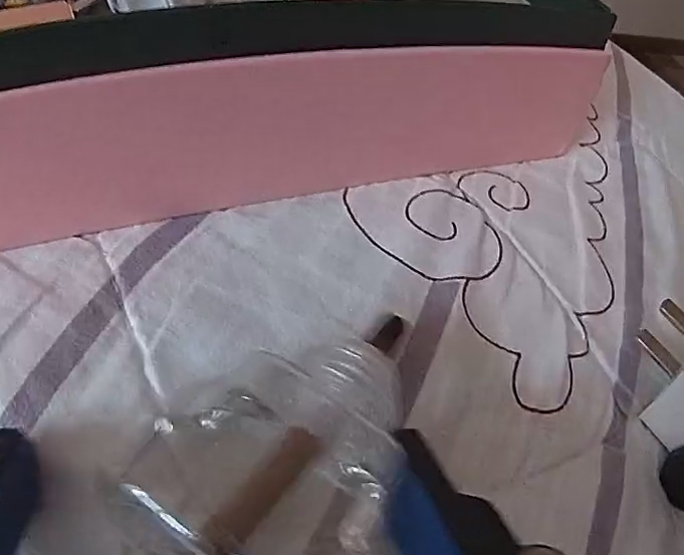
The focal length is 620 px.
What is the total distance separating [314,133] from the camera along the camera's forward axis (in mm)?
157

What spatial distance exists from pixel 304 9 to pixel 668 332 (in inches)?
5.41

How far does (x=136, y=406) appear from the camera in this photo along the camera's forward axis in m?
0.119

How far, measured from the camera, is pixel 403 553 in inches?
4.14

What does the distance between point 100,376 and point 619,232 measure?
0.545 feet

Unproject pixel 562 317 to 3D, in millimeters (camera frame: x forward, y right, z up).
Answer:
(164, 62, -11)

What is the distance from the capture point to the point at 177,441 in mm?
116

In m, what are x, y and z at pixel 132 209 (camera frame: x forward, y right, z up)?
(0.147, -0.052, 0.017)

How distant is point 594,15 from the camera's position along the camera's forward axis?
0.175 metres

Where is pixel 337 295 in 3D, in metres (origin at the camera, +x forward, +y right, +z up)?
(0.151, -0.001, -0.004)

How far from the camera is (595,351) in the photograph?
0.522 feet

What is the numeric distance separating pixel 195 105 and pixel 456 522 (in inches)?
3.99

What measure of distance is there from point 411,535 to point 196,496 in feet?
0.131

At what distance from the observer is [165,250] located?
0.148 meters

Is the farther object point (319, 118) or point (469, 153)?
point (469, 153)

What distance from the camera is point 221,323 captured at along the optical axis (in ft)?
0.452

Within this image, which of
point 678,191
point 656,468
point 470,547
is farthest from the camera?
point 678,191

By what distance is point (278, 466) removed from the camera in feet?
0.373

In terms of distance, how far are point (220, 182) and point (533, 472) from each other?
10.4 centimetres

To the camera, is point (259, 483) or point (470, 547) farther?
point (259, 483)

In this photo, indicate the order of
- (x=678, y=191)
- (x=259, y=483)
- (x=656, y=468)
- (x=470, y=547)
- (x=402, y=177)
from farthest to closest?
(x=678, y=191), (x=402, y=177), (x=656, y=468), (x=259, y=483), (x=470, y=547)

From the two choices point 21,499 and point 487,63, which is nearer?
point 21,499

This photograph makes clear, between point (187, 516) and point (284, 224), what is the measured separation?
0.274ft
